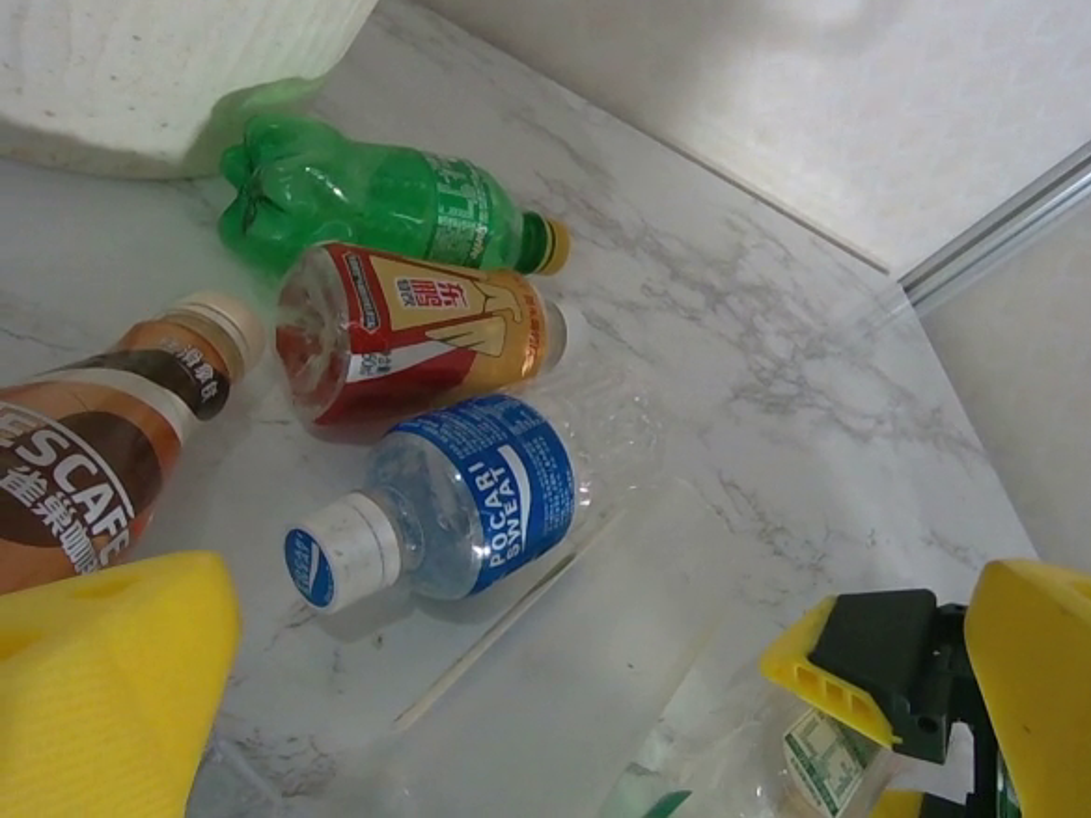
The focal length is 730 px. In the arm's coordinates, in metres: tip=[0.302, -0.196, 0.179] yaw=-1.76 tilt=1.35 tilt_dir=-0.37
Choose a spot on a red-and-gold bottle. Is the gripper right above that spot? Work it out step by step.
Red-and-gold bottle: at (420, 336)
Spot straight below the gripper: below the picture
Error right in the picture ~ 0.003 m
Error up in the picture ~ 0.141 m
Picture right, in the arm's axes = (cos(yaw), sin(yaw)) = (cos(-1.76), sin(-1.76)) = (-0.188, -0.982)
Picture up, in the arm's axes = (-sin(yaw), cos(yaw)) = (0.982, -0.188)
Move = error right * picture right + error up * picture up = 0.003 * (-0.188, -0.982) + 0.141 * (0.982, -0.188) = (0.138, -0.029) m
Goal = tip + move = (0.302, -0.196) + (0.138, -0.029) = (0.440, -0.225) m
Length of the move = sqrt(0.138**2 + (-0.029)**2) = 0.141 m
Lined up (within 0.02 m)? 0.141 >= 0.02, so no
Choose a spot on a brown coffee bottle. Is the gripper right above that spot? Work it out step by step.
Brown coffee bottle: at (94, 463)
Spot straight below the gripper: below the picture
Error right in the picture ~ -0.066 m
Error up in the picture ~ 0.056 m
Picture right, in the arm's axes = (cos(yaw), sin(yaw)) = (cos(-1.76), sin(-1.76)) = (-0.188, -0.982)
Picture up, in the arm's axes = (-sin(yaw), cos(yaw)) = (0.982, -0.188)
Move = error right * picture right + error up * picture up = -0.066 * (-0.188, -0.982) + 0.056 * (0.982, -0.188) = (0.067, 0.054) m
Goal = tip + move = (0.302, -0.196) + (0.067, 0.054) = (0.369, -0.142) m
Length of the move = sqrt(0.067**2 + 0.054**2) = 0.086 m
Lined up (within 0.02 m)? 0.086 >= 0.02, so no
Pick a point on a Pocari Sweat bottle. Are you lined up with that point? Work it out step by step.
Pocari Sweat bottle: at (457, 504)
Spot straight below the gripper: below the picture
Error right in the picture ~ 0.026 m
Error up in the picture ~ 0.080 m
Picture right, in the arm's axes = (cos(yaw), sin(yaw)) = (cos(-1.76), sin(-1.76)) = (-0.188, -0.982)
Picture up, in the arm's axes = (-sin(yaw), cos(yaw)) = (0.982, -0.188)
Move = error right * picture right + error up * picture up = 0.026 * (-0.188, -0.982) + 0.080 * (0.982, -0.188) = (0.074, -0.041) m
Goal = tip + move = (0.302, -0.196) + (0.074, -0.041) = (0.376, -0.237) m
Length of the move = sqrt(0.074**2 + (-0.041)**2) = 0.085 m
Lined up (within 0.02 m)? 0.085 >= 0.02, so no
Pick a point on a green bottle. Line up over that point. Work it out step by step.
Green bottle: at (372, 204)
Spot straight below the gripper: below the picture
Error right in the picture ~ -0.029 m
Error up in the picture ~ 0.196 m
Picture right, in the arm's axes = (cos(yaw), sin(yaw)) = (cos(-1.76), sin(-1.76)) = (-0.188, -0.982)
Picture up, in the arm's axes = (-sin(yaw), cos(yaw)) = (0.982, -0.188)
Move = error right * picture right + error up * picture up = -0.029 * (-0.188, -0.982) + 0.196 * (0.982, -0.188) = (0.198, -0.008) m
Goal = tip + move = (0.302, -0.196) + (0.198, -0.008) = (0.500, -0.204) m
Length of the move = sqrt(0.198**2 + (-0.008)**2) = 0.198 m
Lined up already (within 0.02 m)? 0.198 >= 0.02, so no
